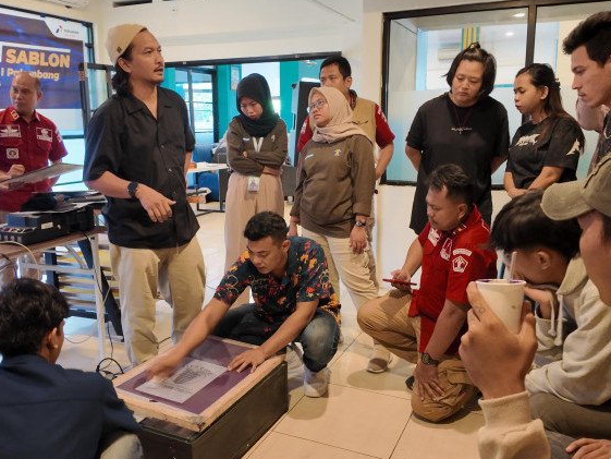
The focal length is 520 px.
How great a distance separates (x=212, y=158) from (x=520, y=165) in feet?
21.7

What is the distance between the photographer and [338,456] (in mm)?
2006

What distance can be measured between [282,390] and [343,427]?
11.9 inches

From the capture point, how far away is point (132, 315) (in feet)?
7.63

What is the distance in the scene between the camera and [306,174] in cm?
296

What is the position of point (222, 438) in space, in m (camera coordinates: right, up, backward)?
(-0.30, -0.75, -1.86)

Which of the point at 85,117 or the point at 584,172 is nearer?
the point at 584,172

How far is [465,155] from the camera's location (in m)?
2.77

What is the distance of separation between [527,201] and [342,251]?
1513mm

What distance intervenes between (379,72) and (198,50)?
3.62 m

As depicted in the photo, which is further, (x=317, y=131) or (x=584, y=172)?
(x=584, y=172)

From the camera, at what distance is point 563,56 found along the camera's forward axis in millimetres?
3721

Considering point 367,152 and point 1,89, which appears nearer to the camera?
point 367,152

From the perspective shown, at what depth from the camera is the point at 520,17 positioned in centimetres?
377

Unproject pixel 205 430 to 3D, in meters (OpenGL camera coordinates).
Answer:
(-0.34, -0.68, -1.76)

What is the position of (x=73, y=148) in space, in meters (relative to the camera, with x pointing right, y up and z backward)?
(-3.35, 1.16, -7.38)

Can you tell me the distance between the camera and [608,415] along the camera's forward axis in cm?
141

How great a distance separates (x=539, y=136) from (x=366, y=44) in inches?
72.7

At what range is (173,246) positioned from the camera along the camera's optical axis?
2389 millimetres

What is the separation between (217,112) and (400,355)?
27.2 ft

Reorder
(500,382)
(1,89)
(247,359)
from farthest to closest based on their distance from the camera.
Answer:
(1,89), (247,359), (500,382)

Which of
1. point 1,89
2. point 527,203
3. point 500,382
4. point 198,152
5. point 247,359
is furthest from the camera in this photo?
point 198,152

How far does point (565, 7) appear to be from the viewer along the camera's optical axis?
3.65 metres
